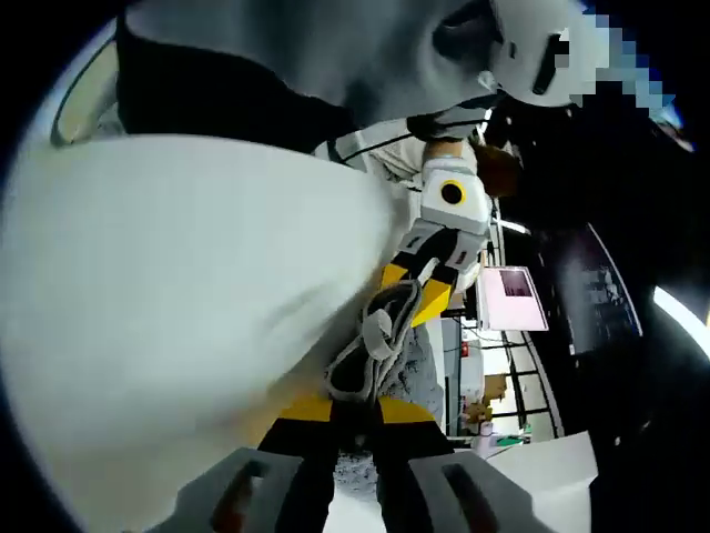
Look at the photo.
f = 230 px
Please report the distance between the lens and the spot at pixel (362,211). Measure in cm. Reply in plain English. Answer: The camera is separated from the spot at pixel (362,211) by 19.7 centimeters.
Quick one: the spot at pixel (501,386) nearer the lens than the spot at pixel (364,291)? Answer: no
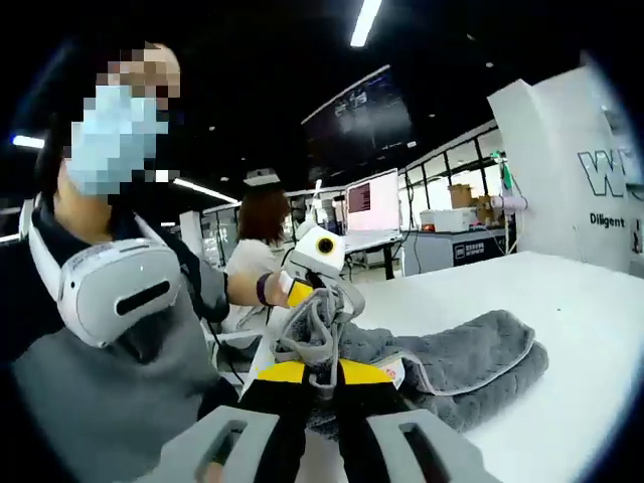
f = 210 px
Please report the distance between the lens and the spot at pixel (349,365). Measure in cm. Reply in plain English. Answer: The camera is separated from the spot at pixel (349,365) by 9.8 centimeters.
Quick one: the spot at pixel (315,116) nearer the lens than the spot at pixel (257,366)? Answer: no
